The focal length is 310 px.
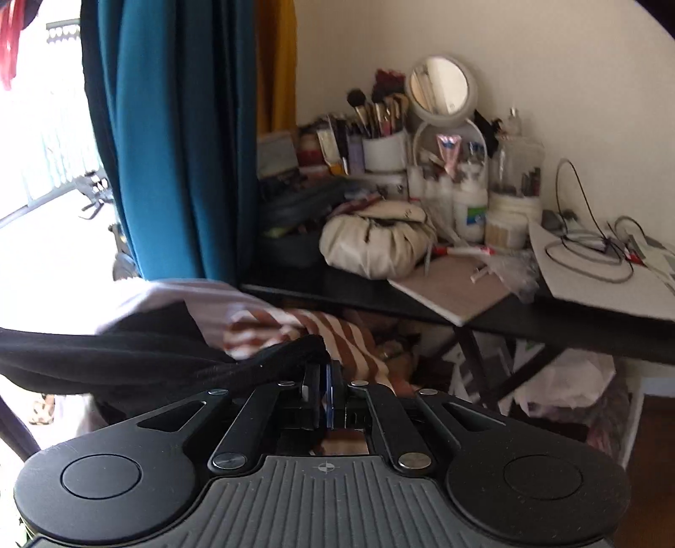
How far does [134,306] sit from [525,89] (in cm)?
103.7

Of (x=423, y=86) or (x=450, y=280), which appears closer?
(x=450, y=280)

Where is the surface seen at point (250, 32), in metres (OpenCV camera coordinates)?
(-0.139, -0.506, 0.440)

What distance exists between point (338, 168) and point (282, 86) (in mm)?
275

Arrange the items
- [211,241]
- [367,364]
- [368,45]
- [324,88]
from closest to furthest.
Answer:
[367,364] < [211,241] < [368,45] < [324,88]

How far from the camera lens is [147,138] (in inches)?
16.94

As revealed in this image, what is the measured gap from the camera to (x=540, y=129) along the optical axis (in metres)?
0.644

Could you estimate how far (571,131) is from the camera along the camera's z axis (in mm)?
598

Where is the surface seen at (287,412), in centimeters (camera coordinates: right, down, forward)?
(-1.1, 3.6, 9.0)

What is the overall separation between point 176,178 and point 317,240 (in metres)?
0.321

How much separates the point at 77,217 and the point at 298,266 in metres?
1.616

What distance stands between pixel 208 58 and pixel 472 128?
63.7cm

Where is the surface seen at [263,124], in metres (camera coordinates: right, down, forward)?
(-0.149, -0.430, 0.707)

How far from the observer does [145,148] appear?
1.443ft

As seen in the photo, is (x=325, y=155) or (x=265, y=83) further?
(x=325, y=155)

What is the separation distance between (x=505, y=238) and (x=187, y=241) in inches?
26.26

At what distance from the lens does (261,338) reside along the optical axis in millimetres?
371

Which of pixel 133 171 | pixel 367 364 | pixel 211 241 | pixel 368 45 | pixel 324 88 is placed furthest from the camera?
pixel 324 88

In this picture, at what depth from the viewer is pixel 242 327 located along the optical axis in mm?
385

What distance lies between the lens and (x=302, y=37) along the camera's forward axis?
2.578 feet

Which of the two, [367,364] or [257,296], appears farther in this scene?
[257,296]

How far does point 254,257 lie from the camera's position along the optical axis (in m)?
0.700

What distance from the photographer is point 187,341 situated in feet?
1.126
